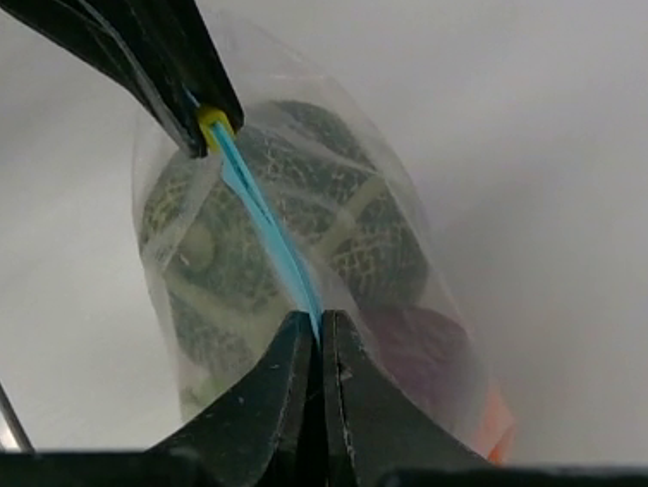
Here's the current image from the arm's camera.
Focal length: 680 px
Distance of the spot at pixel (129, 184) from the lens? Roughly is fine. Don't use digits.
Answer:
forty-seven centimetres
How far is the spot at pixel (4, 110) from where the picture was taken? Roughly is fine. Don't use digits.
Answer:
fifty-two centimetres
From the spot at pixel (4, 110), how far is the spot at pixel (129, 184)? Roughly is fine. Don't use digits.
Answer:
thirteen centimetres
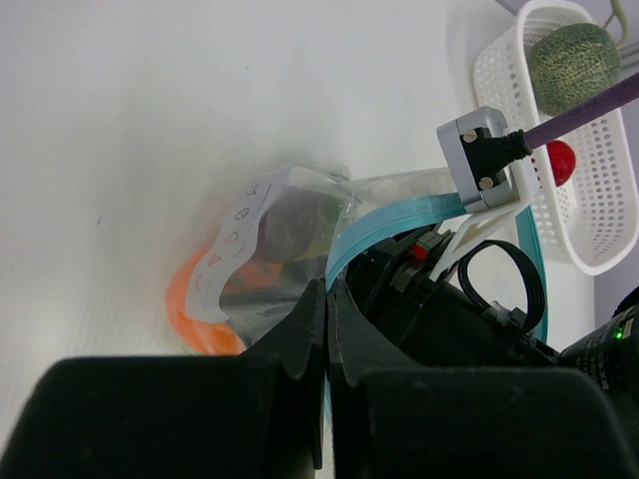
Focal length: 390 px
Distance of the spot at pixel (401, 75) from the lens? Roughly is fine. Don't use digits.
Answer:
forty-six centimetres
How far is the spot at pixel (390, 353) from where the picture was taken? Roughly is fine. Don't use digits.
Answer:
eight centimetres
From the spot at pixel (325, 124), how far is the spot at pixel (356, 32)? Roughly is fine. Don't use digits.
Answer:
twelve centimetres
